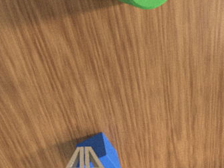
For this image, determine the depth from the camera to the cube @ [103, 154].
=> 16.6 centimeters
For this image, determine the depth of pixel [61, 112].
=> 17.4 centimeters
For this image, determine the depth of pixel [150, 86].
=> 17.8 centimeters
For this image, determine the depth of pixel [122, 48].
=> 15.9 centimeters
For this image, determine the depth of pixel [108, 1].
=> 14.3 centimeters
